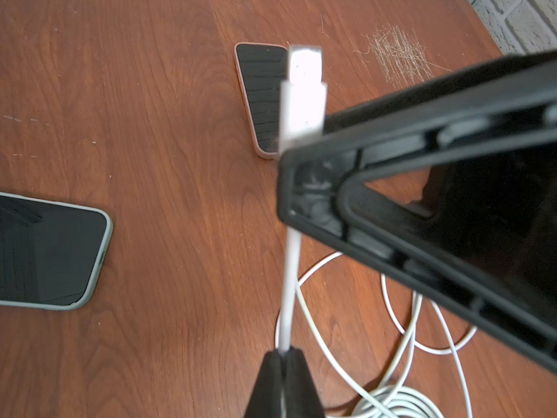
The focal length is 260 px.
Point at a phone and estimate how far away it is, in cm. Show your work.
Position in the image: (14, 250)
Edges: (10, 305), (18, 195)
Span in pixels = sqrt((18 - 10)**2 + (305 - 195)**2) = 110 px
Actual span ~ 7.7 cm
Distance from the camera = focal length * actual span / span in pixels = 260 * 7.7 / 110 = 18.2 cm
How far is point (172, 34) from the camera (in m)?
0.300
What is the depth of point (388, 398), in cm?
21.6
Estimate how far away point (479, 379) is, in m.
0.262
